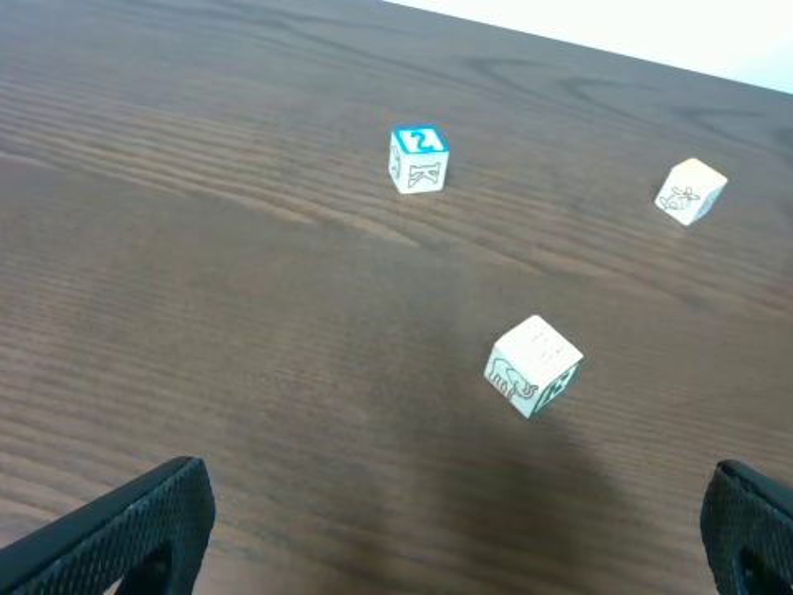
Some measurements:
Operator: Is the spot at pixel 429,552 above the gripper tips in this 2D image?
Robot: No
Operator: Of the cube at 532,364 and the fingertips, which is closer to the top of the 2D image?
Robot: The cube at 532,364
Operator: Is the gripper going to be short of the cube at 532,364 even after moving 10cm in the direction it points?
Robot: Yes
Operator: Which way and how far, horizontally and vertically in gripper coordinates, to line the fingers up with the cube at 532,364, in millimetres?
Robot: 35mm right, 57mm down
